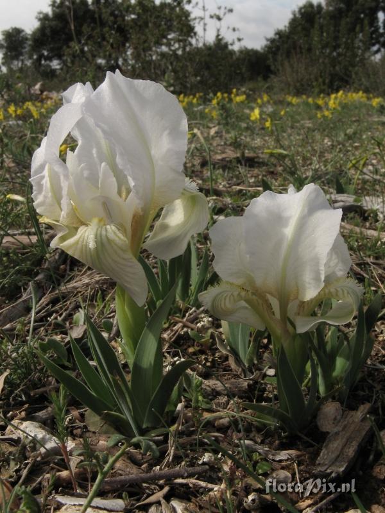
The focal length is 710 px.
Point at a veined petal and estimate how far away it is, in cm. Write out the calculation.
Location: (143, 135)
Edge pixels: (115, 74), (172, 201)
Span in the image = sqrt((172 - 115)^2 + (201 - 74)^2) = 139 px
Actual span ≈ 4.2 cm
Distance from the camera = focal length * actual span / span in the image = 710 * 4.2 / 139 = 21.5 cm
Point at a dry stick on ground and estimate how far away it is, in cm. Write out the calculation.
Location: (152, 476)
Edge pixels: (101, 487), (208, 467)
Span in the image = sqrt((208 - 101)^2 + (487 - 467)^2) = 109 px
Actual span ≈ 3.4 cm
Distance from the camera = focal length * actual span / span in the image = 710 * 3.4 / 109 = 22.1 cm
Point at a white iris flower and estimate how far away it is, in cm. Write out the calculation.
Location: (117, 179)
Edge pixels: (108, 73), (138, 304)
Span in the image = sqrt((138 - 108)^2 + (304 - 73)^2) = 233 px
Actual span ≈ 7.0 cm
Distance from the camera = focal length * actual span / span in the image = 710 * 7.0 / 233 = 21.3 cm
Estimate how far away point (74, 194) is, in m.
0.212
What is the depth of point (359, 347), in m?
0.231
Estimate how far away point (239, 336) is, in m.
0.264
